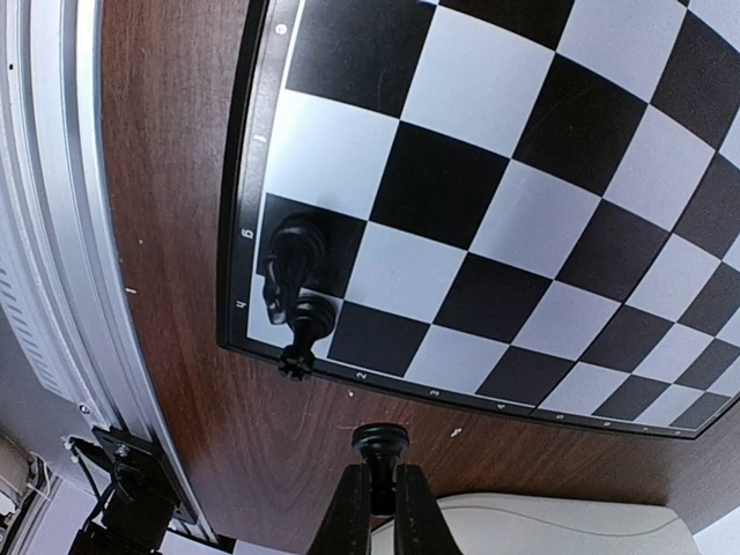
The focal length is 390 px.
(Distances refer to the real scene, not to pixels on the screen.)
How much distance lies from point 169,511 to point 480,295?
359mm

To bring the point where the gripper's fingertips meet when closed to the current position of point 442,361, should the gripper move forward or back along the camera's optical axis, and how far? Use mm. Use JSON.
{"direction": "forward", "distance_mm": 54}

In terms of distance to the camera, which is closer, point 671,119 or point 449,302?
point 671,119

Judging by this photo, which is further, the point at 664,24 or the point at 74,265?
the point at 74,265

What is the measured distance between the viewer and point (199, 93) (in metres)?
0.110

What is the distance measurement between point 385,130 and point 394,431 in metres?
0.081

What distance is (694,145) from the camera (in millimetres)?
86

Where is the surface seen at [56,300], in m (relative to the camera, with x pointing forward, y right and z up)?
(0.174, -0.185, -0.015)

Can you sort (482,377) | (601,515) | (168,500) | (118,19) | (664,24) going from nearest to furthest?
(664,24)
(118,19)
(482,377)
(601,515)
(168,500)

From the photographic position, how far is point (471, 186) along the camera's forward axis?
0.105 metres

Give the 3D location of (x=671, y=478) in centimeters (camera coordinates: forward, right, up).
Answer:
(24.0, 25.4, -17.5)

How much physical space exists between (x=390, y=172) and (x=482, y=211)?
28 mm

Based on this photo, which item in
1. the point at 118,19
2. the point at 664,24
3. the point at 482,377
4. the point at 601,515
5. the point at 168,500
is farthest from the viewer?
the point at 168,500

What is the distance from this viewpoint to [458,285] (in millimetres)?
124

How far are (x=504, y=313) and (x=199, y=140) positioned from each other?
0.395 feet

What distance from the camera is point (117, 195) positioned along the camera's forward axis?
0.441 feet

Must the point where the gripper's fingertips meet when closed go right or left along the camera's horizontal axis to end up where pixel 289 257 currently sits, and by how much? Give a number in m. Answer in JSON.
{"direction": "left", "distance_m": 0.026}

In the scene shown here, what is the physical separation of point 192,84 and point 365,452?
0.124 metres

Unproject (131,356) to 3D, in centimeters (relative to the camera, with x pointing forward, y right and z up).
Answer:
(19.4, -14.2, -4.8)

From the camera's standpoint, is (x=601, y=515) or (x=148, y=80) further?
(x=601, y=515)

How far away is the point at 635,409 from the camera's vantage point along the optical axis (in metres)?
0.158

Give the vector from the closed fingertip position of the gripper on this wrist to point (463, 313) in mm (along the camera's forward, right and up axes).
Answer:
(39, 28, 41)

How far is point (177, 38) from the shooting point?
0.324 ft

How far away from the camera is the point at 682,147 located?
8.8 cm

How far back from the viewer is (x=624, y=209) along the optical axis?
0.102 metres

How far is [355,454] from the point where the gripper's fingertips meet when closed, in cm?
14.5

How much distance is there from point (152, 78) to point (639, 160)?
6.16 inches
